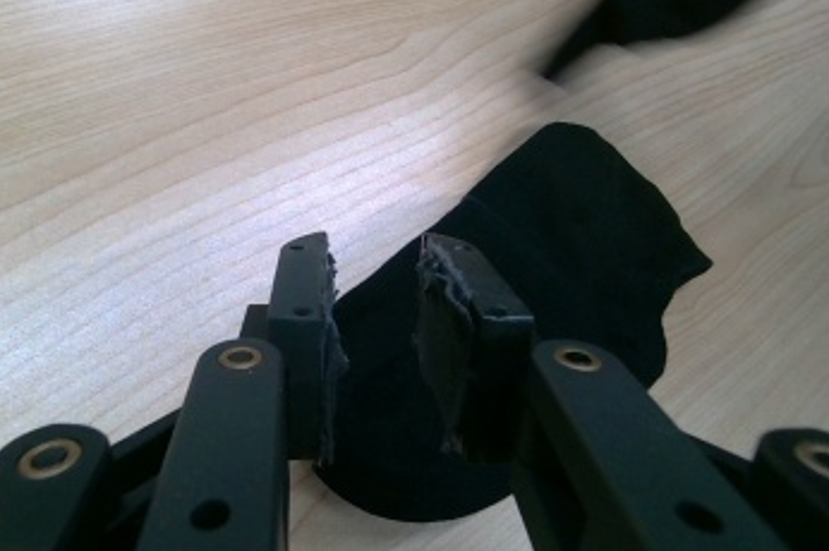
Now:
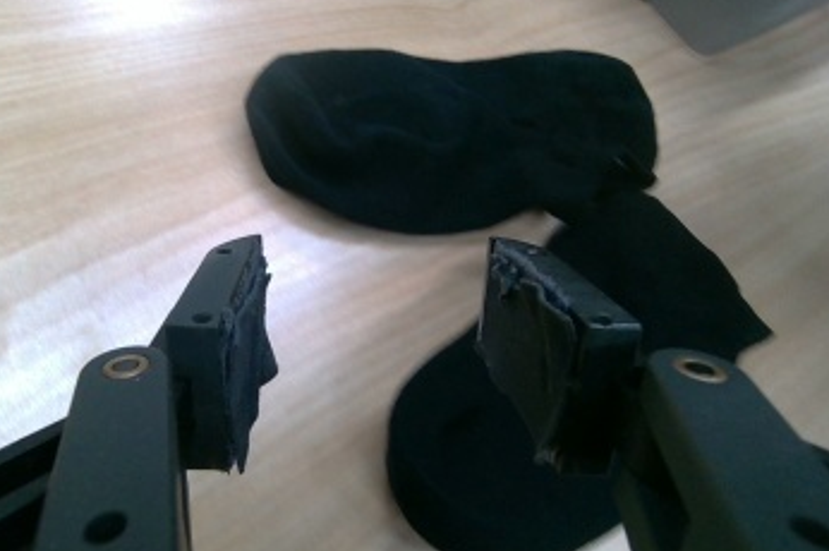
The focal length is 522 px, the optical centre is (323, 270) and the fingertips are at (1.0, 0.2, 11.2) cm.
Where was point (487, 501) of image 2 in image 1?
[407, 452]
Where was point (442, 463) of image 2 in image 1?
[359, 414]
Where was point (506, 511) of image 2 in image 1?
[427, 460]
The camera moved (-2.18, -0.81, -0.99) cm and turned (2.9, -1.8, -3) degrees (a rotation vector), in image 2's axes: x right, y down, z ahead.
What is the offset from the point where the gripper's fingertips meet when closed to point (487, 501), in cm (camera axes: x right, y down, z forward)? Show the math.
Match in image 1: (407, 452)
Lens distortion: small
Corrected for the turn = (407, 452) rotated by (-2.9, 1.8, 3) degrees = (415, 488)
Disparity in x = 415 - 487 = -72 px
Pixels from centre = 415 - 323 = 92 px
Depth = (focal length × move right - pixels from centre × move ahead) / disparity = (522 × (-2.18) - 92 × (-0.99)) / (-72) = (-1137.96 - (-91.08)) / (-72) = -1046.88 / (-72) = 14.5 cm
Right of the camera = (x - centre x) × depth / focal length = (487 - 323) × 14.5 / 522 = 4.6 cm
Down from the camera = (y - centre y) × depth / focal length = (501 - 270) × 14.5 / 522 = 6.4 cm
From the fingertips = (right, down, depth) - fingertips = (4.6, 6.4, 14.5) - (1.0, 0.2, 11.2) = (3.6, 6.2, 3.3) cm
Between the fingers? no
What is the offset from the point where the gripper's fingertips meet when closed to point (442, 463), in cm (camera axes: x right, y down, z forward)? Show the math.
Match in image 1: (359, 414)
Lens distortion: small
Corrected for the turn = (359, 414) rotated by (-2.9, 1.8, 3) degrees = (368, 445)
Disparity in x = 368 - 442 = -74 px
Pixels from centre = 368 - 323 = 45 px
Depth = (focal length × move right - pixels from centre × move ahead) / disparity = (522 × (-2.18) - 45 × (-0.99)) / (-74) = (-1137.96 - (-44.55)) / (-74) = -1093.41 / (-74) = 14.8 cm
Right of the camera = (x - centre x) × depth / focal length = (442 - 323) × 14.8 / 522 = 3.4 cm
Down from the camera = (y - centre y) × depth / focal length = (463 - 270) × 14.8 / 522 = 5.5 cm
From the fingertips = (right, down, depth) - fingertips = (3.4, 5.5, 14.8) - (1.0, 0.2, 11.2) = (2.4, 5.3, 3.6) cm
Between the fingers? no
